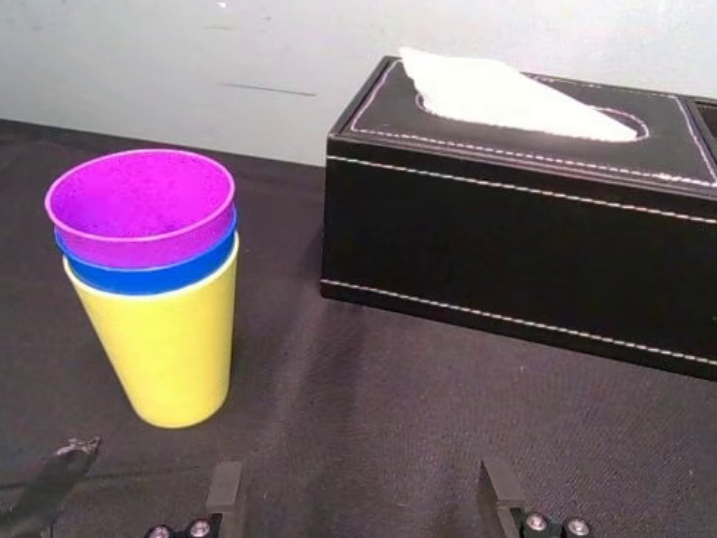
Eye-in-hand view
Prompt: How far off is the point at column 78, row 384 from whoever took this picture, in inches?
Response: 10.2 inches

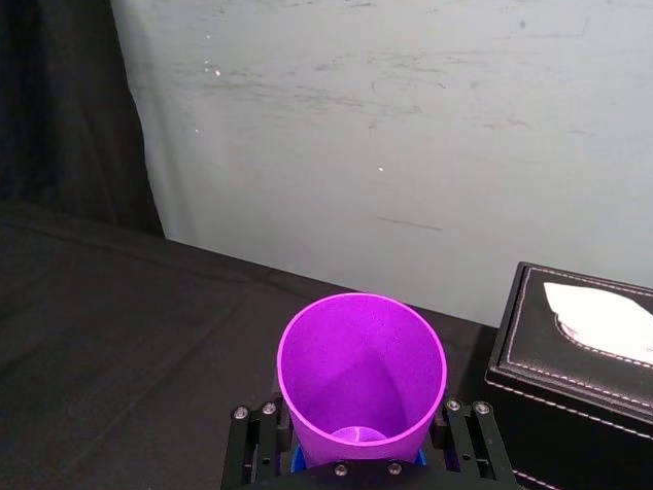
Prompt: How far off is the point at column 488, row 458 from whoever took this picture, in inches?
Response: 5.3 inches

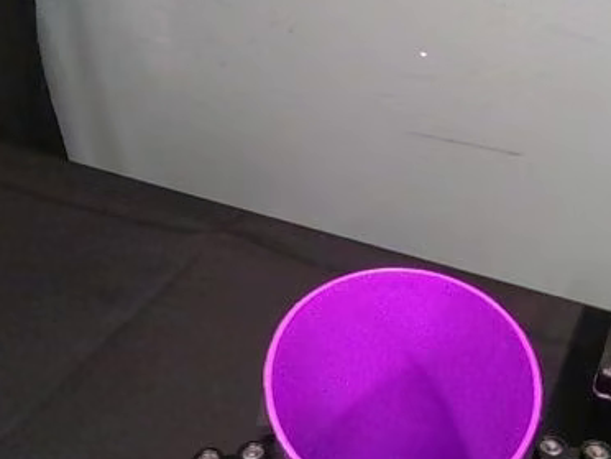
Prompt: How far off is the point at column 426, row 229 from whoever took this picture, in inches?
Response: 29.3 inches

